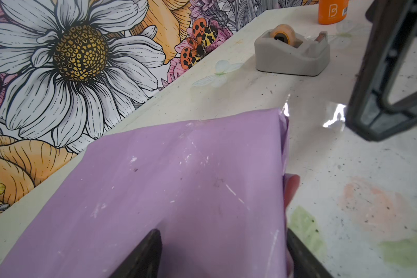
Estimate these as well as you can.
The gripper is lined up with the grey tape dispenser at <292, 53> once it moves 11.5 centimeters right and 7.7 centimeters up.
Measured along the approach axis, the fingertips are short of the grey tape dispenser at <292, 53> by 24.2 centimeters.
